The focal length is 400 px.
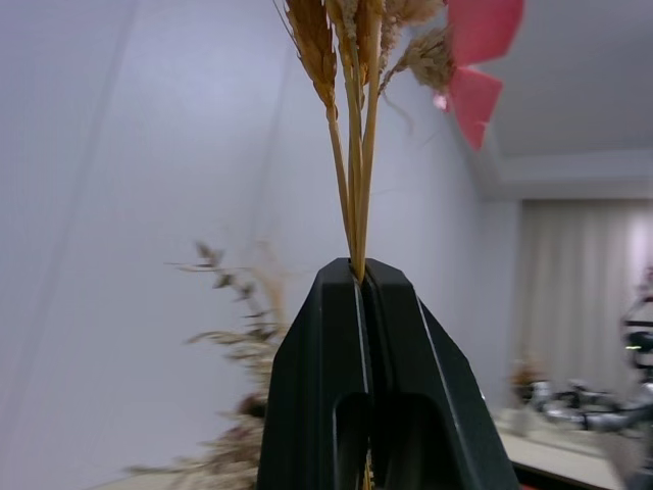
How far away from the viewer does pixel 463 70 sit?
0.123m

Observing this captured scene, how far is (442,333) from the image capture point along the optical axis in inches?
2.74

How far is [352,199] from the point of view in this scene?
0.303ft

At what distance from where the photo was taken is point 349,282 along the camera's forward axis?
0.077m

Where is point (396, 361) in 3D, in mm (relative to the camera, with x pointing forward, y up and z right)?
(63, -18, 11)

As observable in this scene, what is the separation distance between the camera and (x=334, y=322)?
0.067 metres

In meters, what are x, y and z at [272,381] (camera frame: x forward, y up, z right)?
(0.065, -0.022, -0.009)

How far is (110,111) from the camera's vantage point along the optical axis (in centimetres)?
57.3

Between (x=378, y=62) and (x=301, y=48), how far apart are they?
24mm

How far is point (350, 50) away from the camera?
3.85 inches

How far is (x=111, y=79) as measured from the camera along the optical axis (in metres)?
0.570

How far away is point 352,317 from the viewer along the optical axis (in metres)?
0.068

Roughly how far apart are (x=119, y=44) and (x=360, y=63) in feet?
2.037

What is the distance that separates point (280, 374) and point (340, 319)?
13mm

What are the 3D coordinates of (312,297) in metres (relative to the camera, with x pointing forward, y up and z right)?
(0.075, -0.009, -0.003)
